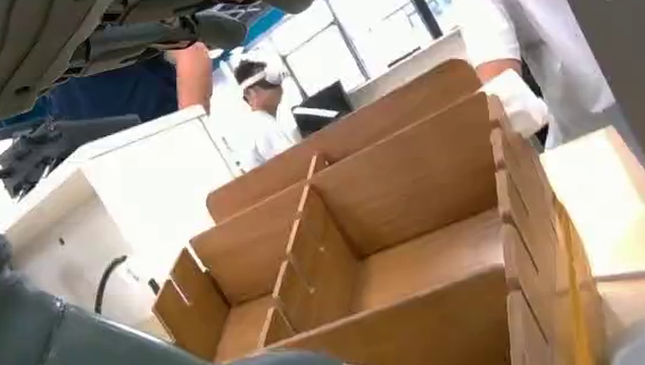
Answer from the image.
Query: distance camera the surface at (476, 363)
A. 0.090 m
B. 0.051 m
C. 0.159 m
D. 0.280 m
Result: C.
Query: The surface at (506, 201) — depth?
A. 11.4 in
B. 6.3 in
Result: B.
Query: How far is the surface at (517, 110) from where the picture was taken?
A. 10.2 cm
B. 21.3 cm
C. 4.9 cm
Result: B.
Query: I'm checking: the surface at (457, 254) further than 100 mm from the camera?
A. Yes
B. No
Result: A.
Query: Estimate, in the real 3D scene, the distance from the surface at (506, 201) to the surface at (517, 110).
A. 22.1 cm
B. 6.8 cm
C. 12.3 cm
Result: B.
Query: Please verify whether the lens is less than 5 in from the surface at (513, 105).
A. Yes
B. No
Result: B.
